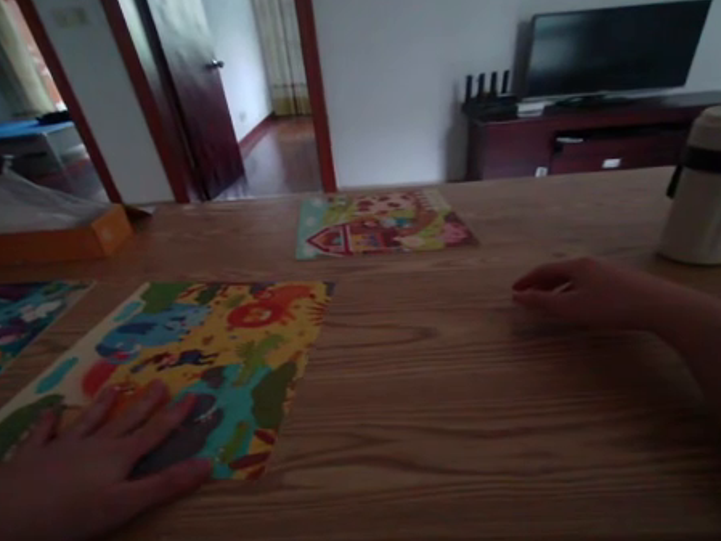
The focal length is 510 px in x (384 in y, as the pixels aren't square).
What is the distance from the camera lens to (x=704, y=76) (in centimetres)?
265.2

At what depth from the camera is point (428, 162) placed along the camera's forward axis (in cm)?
281.2

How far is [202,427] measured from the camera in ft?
1.148

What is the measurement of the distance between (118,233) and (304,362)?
468 mm

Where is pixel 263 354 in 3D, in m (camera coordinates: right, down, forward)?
(-0.087, 0.098, 0.439)

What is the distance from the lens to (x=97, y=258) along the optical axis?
0.694m

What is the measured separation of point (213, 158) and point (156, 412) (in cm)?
328.6

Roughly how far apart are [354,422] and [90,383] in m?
0.231

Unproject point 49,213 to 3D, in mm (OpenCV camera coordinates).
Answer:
(-389, -94, 620)

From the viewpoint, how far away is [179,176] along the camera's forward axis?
3006mm

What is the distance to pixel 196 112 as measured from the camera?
3.032 meters

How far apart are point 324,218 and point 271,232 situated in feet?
0.293

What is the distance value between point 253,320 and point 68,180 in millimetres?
5428

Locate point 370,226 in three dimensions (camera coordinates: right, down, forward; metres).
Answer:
(0.012, -0.082, 0.736)

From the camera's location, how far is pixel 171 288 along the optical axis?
1.887 ft

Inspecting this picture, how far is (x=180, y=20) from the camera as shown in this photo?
9.207 feet

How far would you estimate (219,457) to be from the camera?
0.320 metres

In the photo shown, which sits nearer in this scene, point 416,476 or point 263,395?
point 416,476

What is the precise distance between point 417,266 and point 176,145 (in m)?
2.635
